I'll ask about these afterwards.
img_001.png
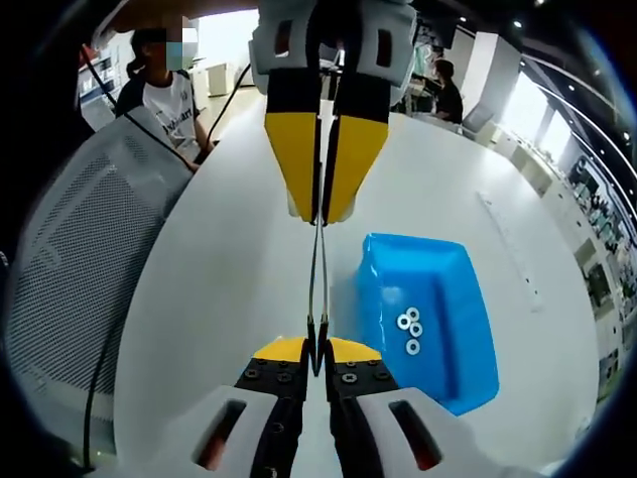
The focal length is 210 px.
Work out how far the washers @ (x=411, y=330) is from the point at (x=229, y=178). About 31.8 centimeters
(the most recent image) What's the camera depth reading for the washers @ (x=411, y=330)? About 18.1 centimeters
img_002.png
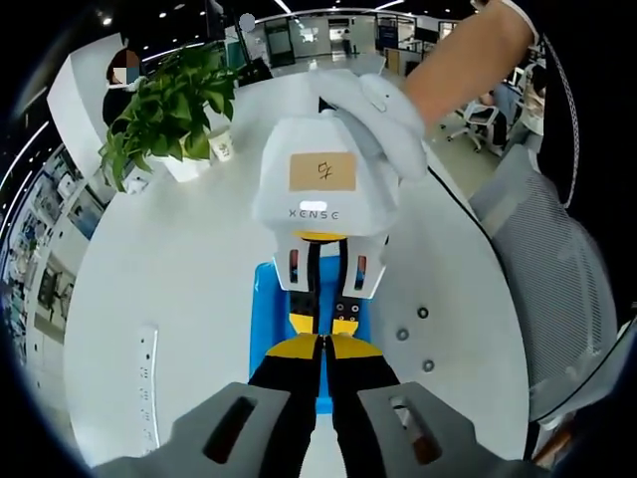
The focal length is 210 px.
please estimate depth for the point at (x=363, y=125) About 7.7 centimeters
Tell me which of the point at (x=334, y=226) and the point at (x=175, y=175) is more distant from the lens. The point at (x=175, y=175)
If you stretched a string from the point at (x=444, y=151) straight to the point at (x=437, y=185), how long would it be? About 178.7 centimeters
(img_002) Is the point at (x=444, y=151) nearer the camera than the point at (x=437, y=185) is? No
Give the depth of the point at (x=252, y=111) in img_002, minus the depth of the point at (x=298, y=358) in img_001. 63.2 centimeters
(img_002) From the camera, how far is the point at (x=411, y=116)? About 6.6 centimeters
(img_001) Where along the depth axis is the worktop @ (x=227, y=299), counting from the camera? About 18.7 centimeters
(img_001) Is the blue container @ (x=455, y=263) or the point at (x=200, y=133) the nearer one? The blue container @ (x=455, y=263)
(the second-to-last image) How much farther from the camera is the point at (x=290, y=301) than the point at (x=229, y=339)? About 3.2 centimeters
